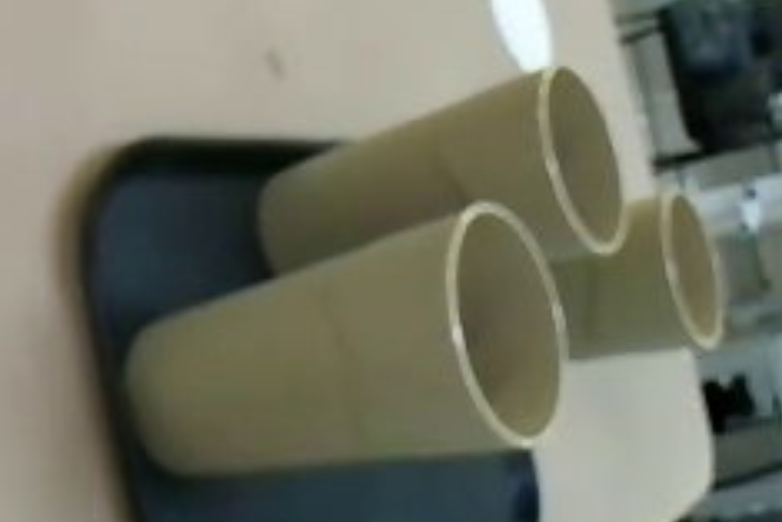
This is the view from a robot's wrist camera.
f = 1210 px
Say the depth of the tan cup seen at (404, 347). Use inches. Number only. 15.4
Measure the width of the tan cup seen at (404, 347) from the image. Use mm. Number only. 71
